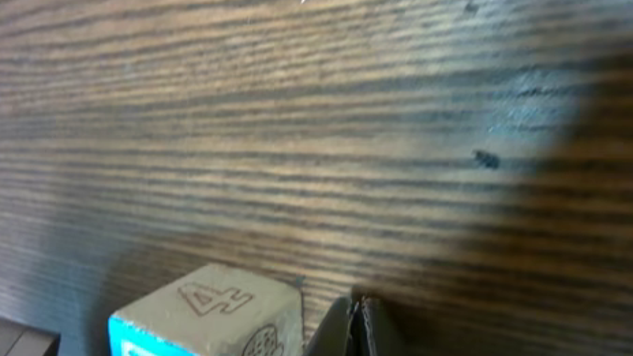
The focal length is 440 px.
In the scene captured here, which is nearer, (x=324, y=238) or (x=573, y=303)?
(x=573, y=303)

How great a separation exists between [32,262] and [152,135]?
0.098 metres

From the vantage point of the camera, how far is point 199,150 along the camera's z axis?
0.117 meters

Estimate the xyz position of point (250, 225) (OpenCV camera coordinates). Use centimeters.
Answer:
(-1.6, 1.2, 11.4)

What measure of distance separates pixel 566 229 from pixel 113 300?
14.4 cm

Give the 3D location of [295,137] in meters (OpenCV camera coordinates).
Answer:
(-0.004, -0.009, 0.100)

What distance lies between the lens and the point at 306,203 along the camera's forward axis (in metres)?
0.102

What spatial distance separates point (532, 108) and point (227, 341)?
72 millimetres

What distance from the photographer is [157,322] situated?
0.312 feet

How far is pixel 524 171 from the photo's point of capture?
74 millimetres

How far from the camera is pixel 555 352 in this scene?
78 millimetres

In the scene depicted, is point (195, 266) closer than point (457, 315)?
No

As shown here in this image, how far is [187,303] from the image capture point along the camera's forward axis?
10.2 cm

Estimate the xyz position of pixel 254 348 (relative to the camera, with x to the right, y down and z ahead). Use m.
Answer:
(-0.013, 0.036, 0.096)

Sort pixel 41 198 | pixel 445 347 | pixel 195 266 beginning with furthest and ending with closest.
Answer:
pixel 41 198 → pixel 195 266 → pixel 445 347

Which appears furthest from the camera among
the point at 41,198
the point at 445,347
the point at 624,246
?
the point at 41,198

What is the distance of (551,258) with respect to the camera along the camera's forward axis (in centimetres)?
7.5

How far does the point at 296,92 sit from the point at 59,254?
12.5 centimetres

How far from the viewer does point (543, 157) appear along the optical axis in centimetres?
7.2

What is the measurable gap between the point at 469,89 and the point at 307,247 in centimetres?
5.2

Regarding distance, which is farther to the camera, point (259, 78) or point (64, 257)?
point (64, 257)

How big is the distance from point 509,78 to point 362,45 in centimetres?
2.9

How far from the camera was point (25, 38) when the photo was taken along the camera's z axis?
0.151 meters
